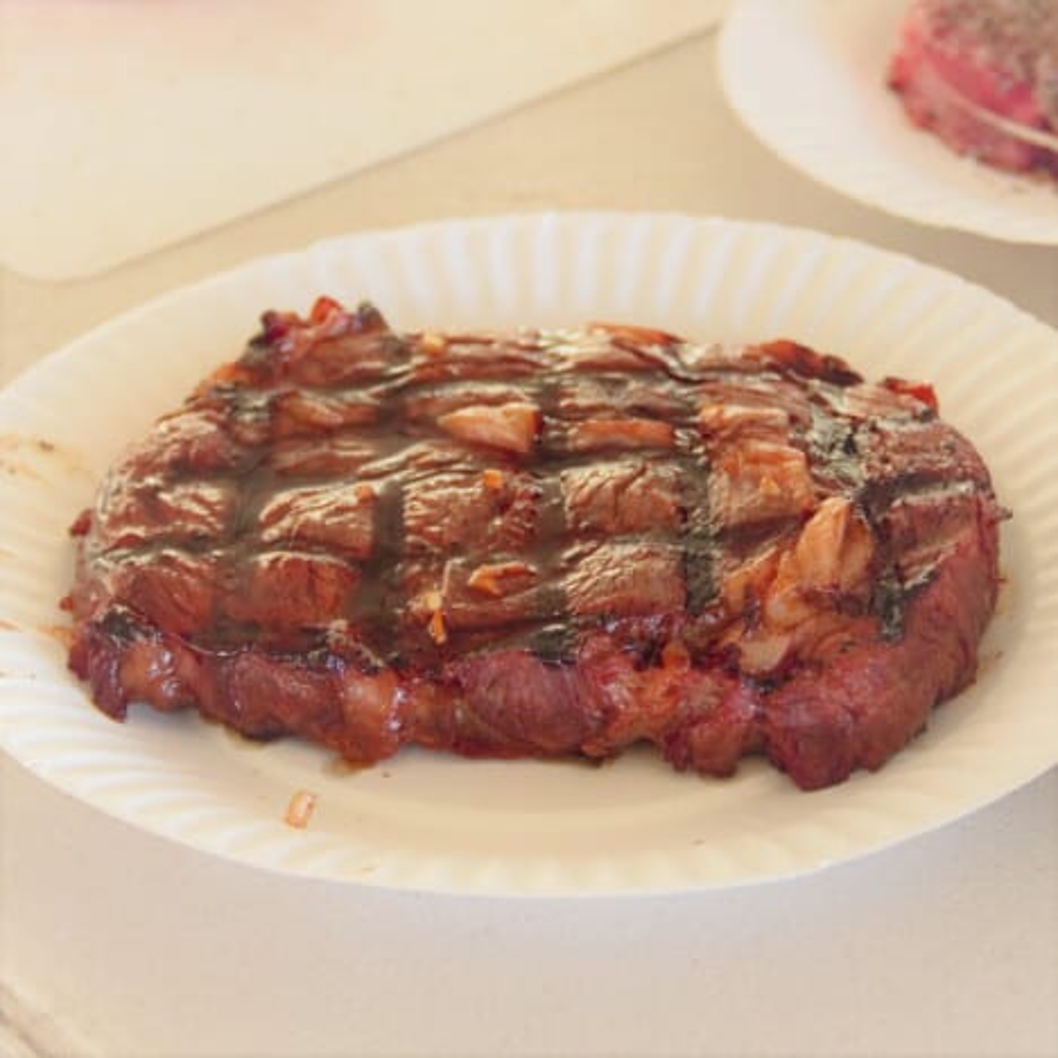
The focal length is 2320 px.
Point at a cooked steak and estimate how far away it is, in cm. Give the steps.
Pixel: (543, 550)
Edges: (75, 530), (991, 557)
Apparent size = sqrt((991 - 75)^2 + (557 - 530)^2) = 916 px
Actual size: about 18.5 cm
Distance from the camera = focal length * actual size / apparent size = 2320 * 18.5 / 916 = 46.9 cm
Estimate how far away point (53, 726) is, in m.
0.462
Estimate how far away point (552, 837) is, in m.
0.451
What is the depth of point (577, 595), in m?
0.455
